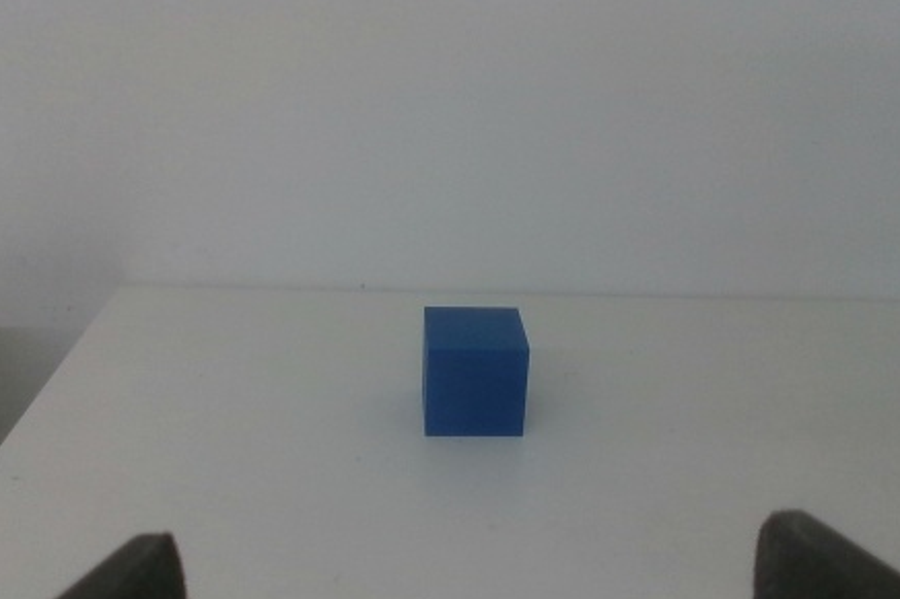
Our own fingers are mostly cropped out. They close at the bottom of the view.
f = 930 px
[request] After a 20cm push forward along its pointing axis, is the end effector still shy of the small matte dark blue cube at pixel x=474, y=342? (Y/N)
[reply] Y
[request] With a tolerance of 4cm, is the gripper pointed at the small matte dark blue cube at pixel x=474, y=342? (Y/N)
[reply] N
